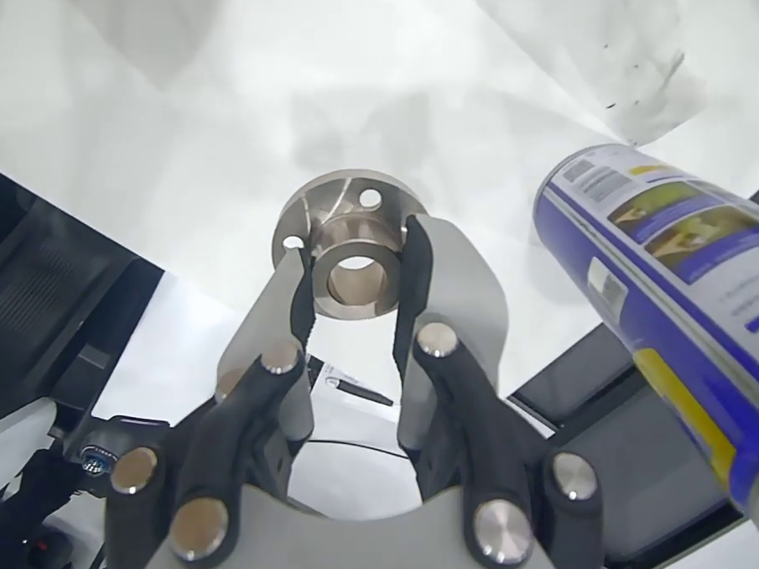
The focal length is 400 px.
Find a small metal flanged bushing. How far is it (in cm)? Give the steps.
Pixel: (339, 209)
Opposite edges: (321, 314), (366, 170)
Size in the image = sqrt((366 - 321)^2 + (314 - 170)^2) = 151 px
Physical size: about 5.1 cm
Distance from the camera = focal length * physical size / size in the image = 400 * 5.1 / 151 = 13.5 cm
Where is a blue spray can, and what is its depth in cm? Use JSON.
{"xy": [699, 306], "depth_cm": 10.4}
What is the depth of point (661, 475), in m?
0.585
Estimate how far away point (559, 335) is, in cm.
25.0
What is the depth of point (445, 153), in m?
0.204
